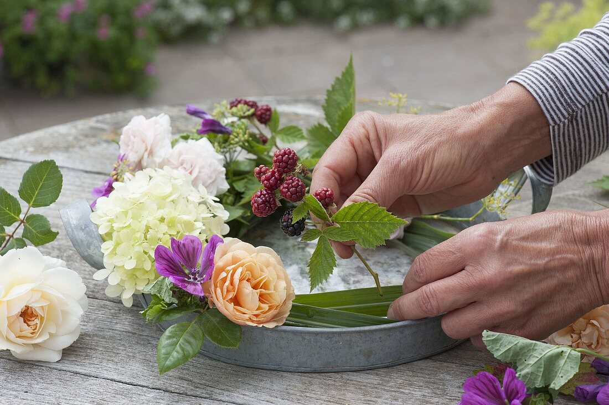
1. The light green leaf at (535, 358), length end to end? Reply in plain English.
In real life, the light green leaf at (535, 358) is about 7.0 centimeters long.
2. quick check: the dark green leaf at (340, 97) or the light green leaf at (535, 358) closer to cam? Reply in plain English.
Of the dark green leaf at (340, 97) and the light green leaf at (535, 358), the shallower in depth is the light green leaf.
